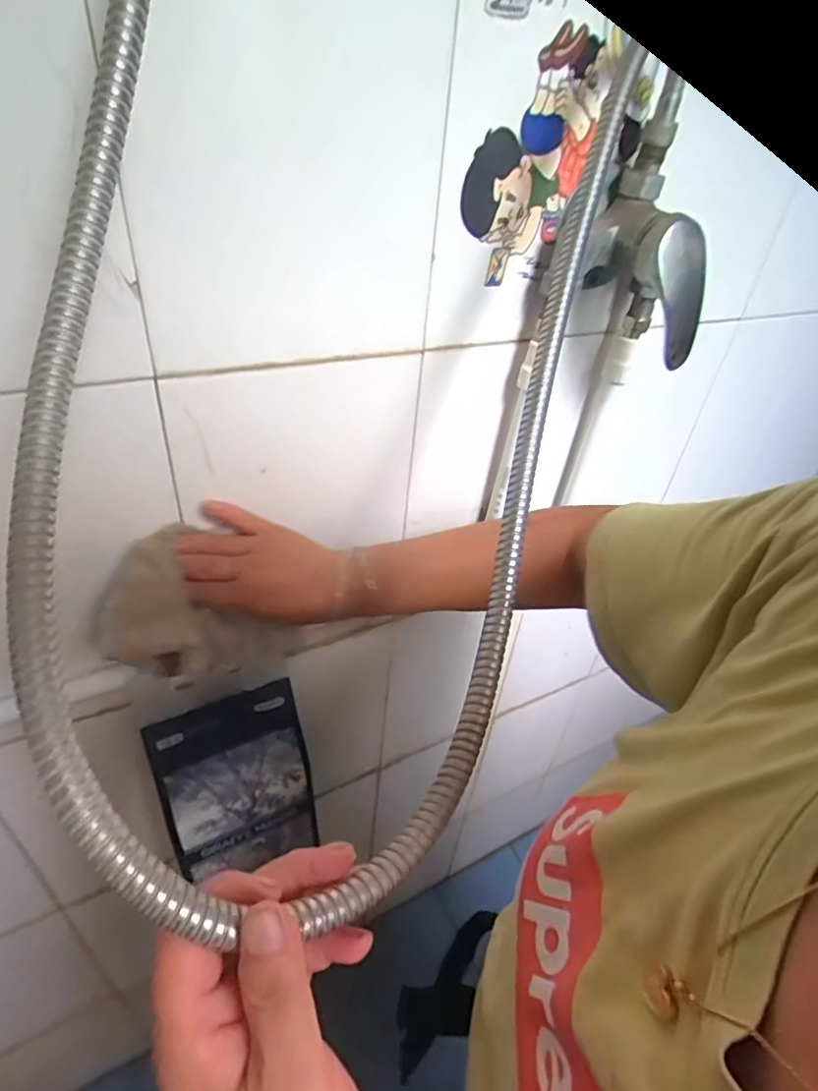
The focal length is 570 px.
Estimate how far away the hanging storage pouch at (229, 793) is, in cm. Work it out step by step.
Endpoints: (209, 703), (255, 869)
Physical span ≈ 17.2 cm
Apparent span = √((255 - 209)² + (869 - 703)²) = 172 px
Distance from the camera = focal length · physical span / apparent span = 570 · 17.2 / 172 = 57.0 cm
